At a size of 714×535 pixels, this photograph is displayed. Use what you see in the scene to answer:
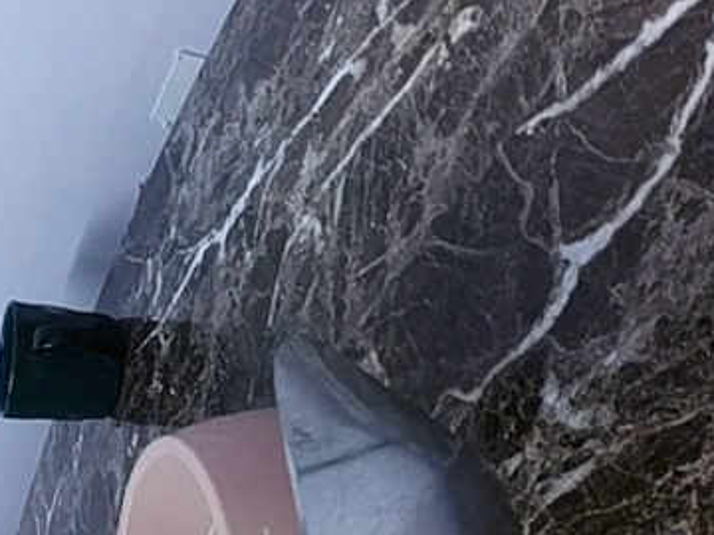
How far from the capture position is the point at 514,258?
20.0 centimetres

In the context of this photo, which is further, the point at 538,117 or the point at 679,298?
the point at 538,117

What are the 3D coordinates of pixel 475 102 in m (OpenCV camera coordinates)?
(0.040, -0.056, 0.224)

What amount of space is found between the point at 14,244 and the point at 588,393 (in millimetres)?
514

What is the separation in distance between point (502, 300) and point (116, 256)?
41.4cm

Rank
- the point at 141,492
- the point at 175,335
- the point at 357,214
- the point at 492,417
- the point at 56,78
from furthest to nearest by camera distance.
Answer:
the point at 56,78 → the point at 175,335 → the point at 141,492 → the point at 357,214 → the point at 492,417

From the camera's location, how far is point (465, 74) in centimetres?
23.0

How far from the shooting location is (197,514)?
299mm

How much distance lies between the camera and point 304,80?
32.4cm

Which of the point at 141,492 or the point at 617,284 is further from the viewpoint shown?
the point at 141,492

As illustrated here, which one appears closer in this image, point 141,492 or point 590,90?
point 590,90

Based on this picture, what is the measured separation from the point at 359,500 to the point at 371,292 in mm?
160

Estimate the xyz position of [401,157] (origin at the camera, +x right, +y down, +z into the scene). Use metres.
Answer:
(0.017, -0.041, 0.252)

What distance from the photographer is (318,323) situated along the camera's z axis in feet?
0.91

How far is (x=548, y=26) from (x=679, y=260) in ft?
0.29

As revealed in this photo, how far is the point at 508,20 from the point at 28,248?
472 mm

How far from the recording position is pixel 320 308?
11.01 inches

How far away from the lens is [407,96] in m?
0.26

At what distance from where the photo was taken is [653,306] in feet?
0.52

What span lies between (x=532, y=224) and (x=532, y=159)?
0.067 ft

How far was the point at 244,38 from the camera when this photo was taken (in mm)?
394

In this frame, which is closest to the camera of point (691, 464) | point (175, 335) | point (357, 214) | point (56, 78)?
point (691, 464)

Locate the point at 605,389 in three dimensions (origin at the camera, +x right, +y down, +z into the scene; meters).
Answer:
(0.064, 0.030, 0.166)
